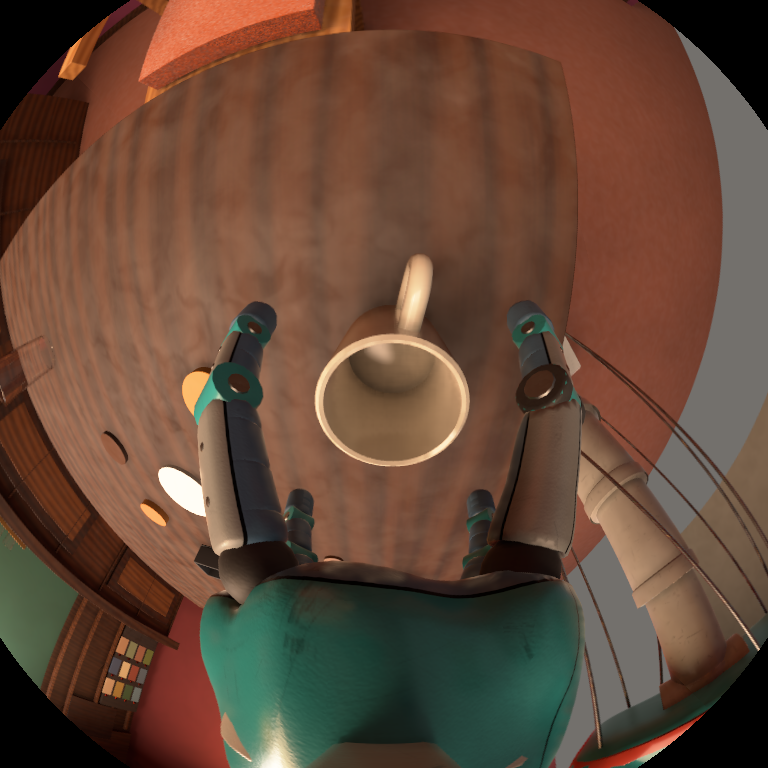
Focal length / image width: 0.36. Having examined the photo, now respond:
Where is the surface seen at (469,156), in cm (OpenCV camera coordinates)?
(5.8, -15.3, 13.7)

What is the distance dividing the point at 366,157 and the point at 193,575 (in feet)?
3.024

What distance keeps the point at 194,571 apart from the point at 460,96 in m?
0.950

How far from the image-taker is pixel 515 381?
0.700ft

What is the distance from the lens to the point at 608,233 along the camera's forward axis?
29.59 inches

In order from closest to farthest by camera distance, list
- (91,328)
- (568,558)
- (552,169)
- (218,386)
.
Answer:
(218,386)
(552,169)
(91,328)
(568,558)

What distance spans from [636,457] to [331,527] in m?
2.102

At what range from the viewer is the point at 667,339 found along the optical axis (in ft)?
3.045

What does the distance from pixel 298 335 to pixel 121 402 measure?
0.909ft

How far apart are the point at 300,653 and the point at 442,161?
220 mm

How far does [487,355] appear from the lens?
204mm

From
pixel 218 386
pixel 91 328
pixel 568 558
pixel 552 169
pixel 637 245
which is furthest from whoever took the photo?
pixel 568 558

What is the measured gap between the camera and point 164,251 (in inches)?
6.48

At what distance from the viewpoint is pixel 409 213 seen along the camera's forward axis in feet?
0.521

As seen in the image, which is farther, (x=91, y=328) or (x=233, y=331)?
(x=91, y=328)

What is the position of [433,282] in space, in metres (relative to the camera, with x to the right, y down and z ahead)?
(0.034, -0.070, 0.180)

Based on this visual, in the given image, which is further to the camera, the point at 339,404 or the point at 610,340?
the point at 610,340

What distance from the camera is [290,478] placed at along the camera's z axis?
272 millimetres

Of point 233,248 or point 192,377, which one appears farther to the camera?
point 192,377

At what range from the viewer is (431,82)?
10.8cm

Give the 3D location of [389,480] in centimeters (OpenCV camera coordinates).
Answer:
(0.6, 9.7, 26.8)

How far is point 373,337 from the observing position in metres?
0.117

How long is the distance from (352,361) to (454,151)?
17.0cm
